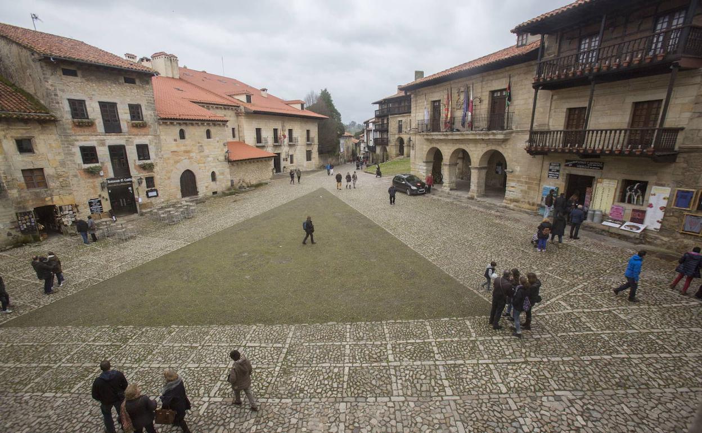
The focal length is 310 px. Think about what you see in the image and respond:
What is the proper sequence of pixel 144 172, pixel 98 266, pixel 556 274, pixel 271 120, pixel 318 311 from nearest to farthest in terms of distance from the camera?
1. pixel 318 311
2. pixel 556 274
3. pixel 98 266
4. pixel 144 172
5. pixel 271 120

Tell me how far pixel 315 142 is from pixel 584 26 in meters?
36.1

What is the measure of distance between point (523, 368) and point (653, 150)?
37.1 feet

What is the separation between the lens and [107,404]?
5535mm

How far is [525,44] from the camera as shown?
792 inches

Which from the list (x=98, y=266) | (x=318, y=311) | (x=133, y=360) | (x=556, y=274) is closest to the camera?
(x=133, y=360)

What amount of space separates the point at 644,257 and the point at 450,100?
1625 centimetres

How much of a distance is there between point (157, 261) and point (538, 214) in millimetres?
20392

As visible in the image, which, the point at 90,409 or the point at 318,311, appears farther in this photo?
the point at 318,311

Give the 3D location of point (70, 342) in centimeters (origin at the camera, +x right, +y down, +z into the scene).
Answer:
(-751, 337, 827)

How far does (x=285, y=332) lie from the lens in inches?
329

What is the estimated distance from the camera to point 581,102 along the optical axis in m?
15.7

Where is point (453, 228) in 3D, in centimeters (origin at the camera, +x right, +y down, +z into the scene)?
(552, 65, 1661)

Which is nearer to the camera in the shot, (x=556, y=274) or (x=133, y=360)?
(x=133, y=360)

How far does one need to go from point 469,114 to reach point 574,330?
17800mm

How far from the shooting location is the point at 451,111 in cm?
2417

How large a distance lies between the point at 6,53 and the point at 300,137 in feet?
95.1

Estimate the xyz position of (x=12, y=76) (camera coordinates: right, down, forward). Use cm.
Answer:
(-1976, -818, 1802)

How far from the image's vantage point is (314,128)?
46344 millimetres

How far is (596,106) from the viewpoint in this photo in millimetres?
14945

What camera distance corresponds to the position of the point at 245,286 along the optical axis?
11.0m

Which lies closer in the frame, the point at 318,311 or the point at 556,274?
the point at 318,311

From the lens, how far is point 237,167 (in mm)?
29906
